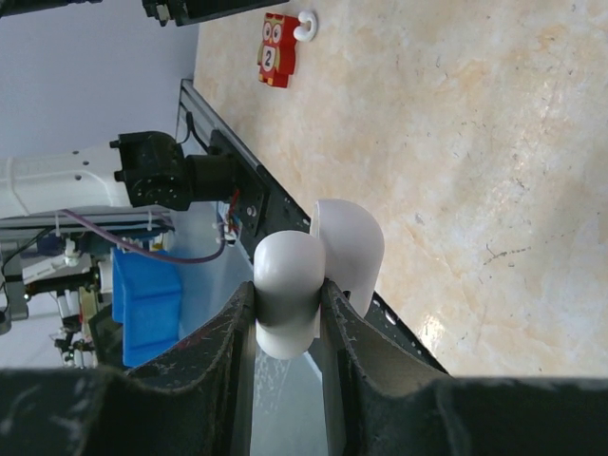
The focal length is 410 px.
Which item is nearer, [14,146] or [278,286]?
[278,286]

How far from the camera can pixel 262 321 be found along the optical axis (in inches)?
5.42

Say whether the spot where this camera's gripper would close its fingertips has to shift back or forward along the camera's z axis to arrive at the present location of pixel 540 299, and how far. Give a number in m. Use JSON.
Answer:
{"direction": "forward", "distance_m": 0.077}

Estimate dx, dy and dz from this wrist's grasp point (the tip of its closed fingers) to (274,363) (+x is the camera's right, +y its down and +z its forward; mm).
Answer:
(-32, 144, 353)

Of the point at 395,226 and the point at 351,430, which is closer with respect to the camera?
the point at 351,430

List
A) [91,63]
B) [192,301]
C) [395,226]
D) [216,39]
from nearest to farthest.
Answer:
[395,226] < [216,39] < [91,63] < [192,301]

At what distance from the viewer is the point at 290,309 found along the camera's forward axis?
132 millimetres

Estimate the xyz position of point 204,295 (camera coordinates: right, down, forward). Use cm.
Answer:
(-17.7, 12.1, 73.2)

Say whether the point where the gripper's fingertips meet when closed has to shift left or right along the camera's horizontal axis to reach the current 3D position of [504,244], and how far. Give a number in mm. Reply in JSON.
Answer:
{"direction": "right", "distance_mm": 123}

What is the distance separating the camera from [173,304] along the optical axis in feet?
2.783

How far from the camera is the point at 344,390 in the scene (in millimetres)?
80

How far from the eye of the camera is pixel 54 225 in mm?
784

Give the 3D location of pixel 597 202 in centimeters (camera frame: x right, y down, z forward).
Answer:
(14.3, -1.2, 19.9)

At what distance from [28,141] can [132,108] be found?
18.0cm

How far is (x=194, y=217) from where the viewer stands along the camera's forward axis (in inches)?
29.71

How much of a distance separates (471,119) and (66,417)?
0.268 meters

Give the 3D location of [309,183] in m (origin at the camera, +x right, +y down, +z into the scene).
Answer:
(0.005, -0.045, 0.421)

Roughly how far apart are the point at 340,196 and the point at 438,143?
4.61 inches

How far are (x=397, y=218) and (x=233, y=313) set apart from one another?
0.752 feet

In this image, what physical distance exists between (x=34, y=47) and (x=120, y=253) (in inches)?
15.92

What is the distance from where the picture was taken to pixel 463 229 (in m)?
0.266

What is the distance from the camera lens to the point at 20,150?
0.694 metres

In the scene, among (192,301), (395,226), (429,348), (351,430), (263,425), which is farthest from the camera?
(192,301)

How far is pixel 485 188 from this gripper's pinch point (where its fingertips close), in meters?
0.160

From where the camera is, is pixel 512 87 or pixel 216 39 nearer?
pixel 512 87

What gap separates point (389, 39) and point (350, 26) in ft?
0.181

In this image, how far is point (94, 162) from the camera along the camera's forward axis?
0.459 m
